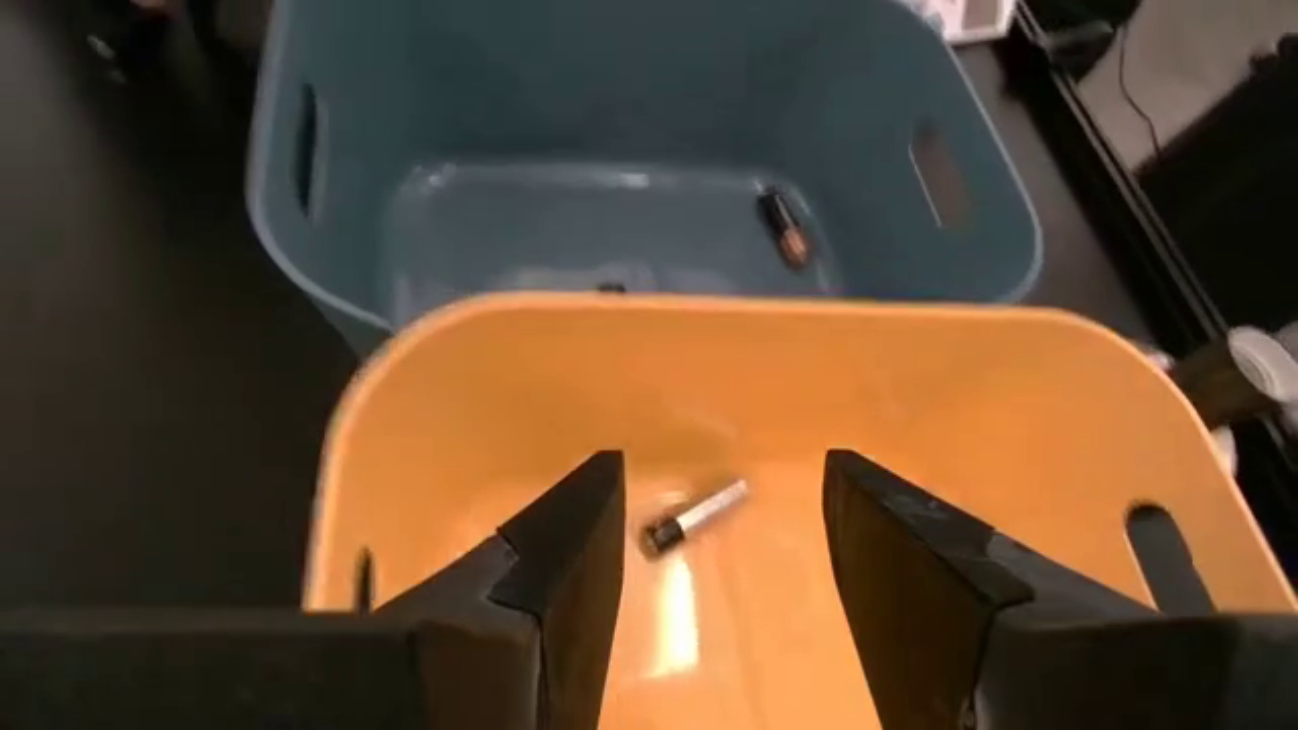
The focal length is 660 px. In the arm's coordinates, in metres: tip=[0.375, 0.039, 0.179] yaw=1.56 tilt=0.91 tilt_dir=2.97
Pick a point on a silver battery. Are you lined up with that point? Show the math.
Silver battery: at (694, 518)
Where the gripper would land if lowered vertically: (587, 641)
Gap right in the image ~ 0.042 m
Gap up in the image ~ 0.048 m
Image right, in the arm's axes = (cos(yaw), sin(yaw)) = (cos(1.56), sin(1.56)) = (0.011, 1.000)
Image up, in the arm's axes = (-sin(yaw), cos(yaw)) = (-1.000, 0.011)
Move = gap right * image right + gap up * image up = 0.042 * (0.011, 1.000) + 0.048 * (-1.000, 0.011) = (-0.048, 0.043) m
Target = tip + move = (0.375, 0.039) + (-0.048, 0.043) = (0.327, 0.082) m
Length of the move = sqrt((-0.048)**2 + 0.043**2) = 0.064 m
Lined up (within 0.02 m)? 0.064 >= 0.02, so no
